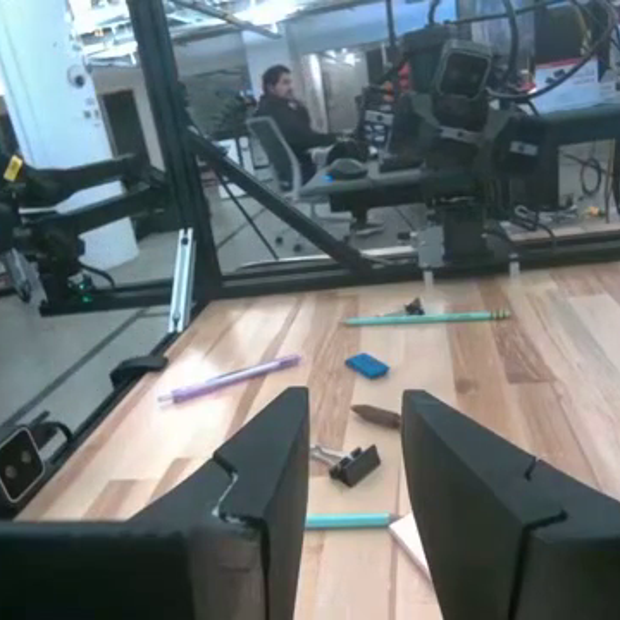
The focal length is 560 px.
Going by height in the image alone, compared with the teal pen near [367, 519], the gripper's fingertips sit higher.
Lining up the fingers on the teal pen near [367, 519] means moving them 29 mm right and 181 mm down.
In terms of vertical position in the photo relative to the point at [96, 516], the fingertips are further up.
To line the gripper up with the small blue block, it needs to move 46 mm right.
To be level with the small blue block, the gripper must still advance 384 mm.
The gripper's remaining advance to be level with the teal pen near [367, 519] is 179 mm.
